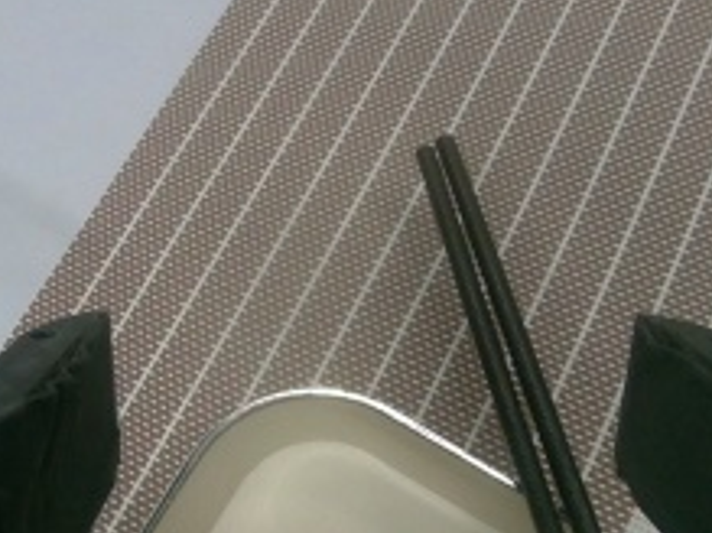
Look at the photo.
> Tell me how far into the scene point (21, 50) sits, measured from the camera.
20.8 cm
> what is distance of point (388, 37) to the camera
20.3 cm
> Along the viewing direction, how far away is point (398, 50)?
20.1 cm
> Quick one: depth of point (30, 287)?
18.1 cm
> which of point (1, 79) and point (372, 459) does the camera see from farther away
point (1, 79)
